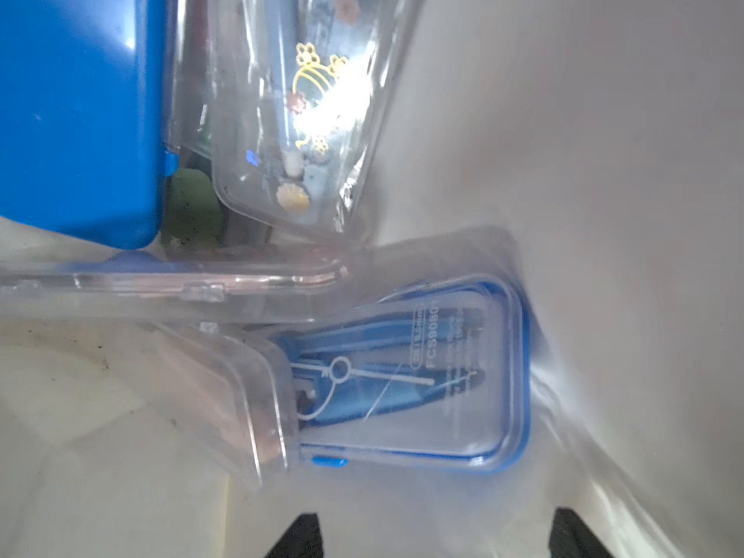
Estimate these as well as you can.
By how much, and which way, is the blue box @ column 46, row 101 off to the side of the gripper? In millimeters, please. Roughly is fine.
left: 117
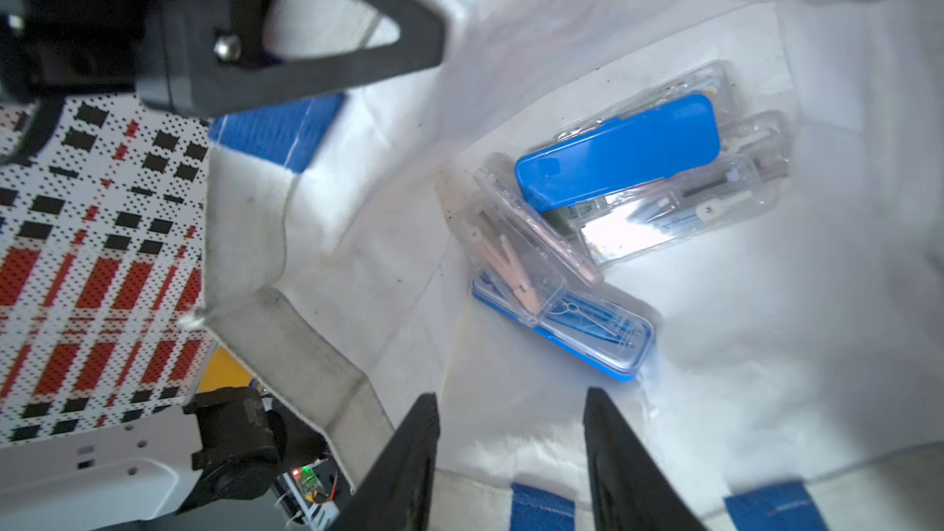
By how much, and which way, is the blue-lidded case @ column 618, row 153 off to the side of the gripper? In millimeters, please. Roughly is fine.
right: 90
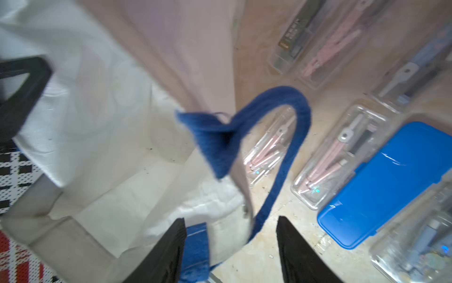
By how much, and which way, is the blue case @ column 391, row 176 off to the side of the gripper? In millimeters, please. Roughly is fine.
right: 186
